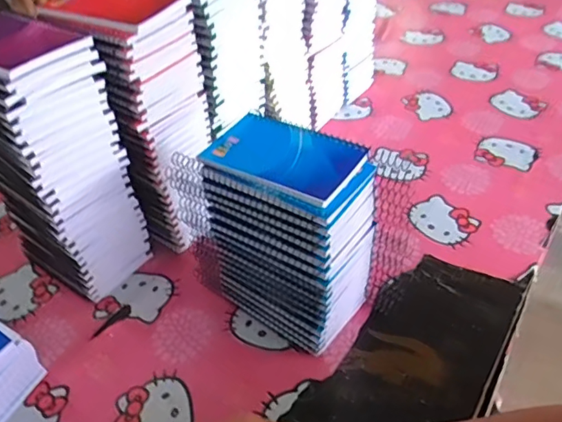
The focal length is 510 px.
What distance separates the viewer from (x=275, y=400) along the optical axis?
478mm

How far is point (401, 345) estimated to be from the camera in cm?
51.6

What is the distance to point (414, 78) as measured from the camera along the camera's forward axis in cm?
94.5

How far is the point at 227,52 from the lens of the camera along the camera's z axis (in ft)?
1.852

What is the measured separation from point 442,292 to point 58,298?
43.7 cm

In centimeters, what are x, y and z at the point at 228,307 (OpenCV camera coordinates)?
(-5.8, 10.6, 55.9)

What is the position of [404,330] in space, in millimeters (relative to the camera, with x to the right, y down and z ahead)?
(127, 123, 529)

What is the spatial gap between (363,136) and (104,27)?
477 mm

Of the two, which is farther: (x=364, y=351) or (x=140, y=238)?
(x=140, y=238)

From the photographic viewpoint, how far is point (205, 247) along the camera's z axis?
51.9cm

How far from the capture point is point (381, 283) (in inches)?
20.67

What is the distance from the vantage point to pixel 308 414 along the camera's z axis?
1.530 feet

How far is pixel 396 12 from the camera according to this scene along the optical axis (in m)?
1.191

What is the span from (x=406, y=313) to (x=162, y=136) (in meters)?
0.318

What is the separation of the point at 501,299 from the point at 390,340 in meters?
0.137

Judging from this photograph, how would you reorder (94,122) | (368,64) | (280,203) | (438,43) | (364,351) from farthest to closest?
(438,43) > (368,64) > (364,351) > (94,122) > (280,203)

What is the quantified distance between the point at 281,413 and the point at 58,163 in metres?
0.305

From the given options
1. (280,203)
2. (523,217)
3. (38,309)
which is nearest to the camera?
(280,203)

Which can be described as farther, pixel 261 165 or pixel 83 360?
pixel 83 360

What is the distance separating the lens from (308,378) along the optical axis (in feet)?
1.613

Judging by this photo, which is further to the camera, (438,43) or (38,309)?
(438,43)

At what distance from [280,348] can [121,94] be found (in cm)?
29.8

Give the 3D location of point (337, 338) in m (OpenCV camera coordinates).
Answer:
(0.059, 0.133, 0.533)
